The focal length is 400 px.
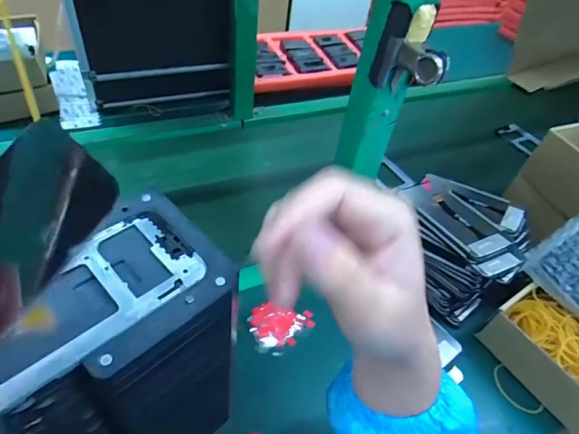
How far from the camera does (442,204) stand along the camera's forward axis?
22.47 inches

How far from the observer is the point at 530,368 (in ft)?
1.608

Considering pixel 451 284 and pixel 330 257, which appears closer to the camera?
pixel 330 257

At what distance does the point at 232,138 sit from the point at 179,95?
0.502 ft

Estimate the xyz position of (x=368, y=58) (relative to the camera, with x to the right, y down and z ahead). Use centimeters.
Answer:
(7.5, -15.2, 38.6)

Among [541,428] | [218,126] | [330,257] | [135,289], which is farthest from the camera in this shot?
[218,126]

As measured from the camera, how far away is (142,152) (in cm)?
74.7

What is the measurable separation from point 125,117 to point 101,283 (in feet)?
2.173

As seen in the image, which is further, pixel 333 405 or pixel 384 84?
pixel 384 84

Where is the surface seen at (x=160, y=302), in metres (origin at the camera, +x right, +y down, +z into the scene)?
(-0.080, 0.053, 0.244)

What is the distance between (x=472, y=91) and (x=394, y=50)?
0.970m

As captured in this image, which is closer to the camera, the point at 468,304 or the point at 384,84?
the point at 384,84

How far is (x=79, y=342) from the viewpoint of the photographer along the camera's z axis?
22.3cm

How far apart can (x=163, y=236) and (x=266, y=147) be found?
554mm

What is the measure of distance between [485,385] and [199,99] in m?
0.726

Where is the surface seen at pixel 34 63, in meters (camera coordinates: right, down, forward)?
(-0.442, -0.267, 0.693)

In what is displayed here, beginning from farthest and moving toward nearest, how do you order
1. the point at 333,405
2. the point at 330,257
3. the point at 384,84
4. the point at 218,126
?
the point at 218,126 → the point at 384,84 → the point at 333,405 → the point at 330,257

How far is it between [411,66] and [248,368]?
386mm

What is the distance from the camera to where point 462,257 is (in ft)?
1.670

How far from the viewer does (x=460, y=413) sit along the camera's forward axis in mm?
280

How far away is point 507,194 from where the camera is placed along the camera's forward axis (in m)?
0.732

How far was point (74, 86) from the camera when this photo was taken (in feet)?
2.777

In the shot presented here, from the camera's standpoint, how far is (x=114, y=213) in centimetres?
28.4
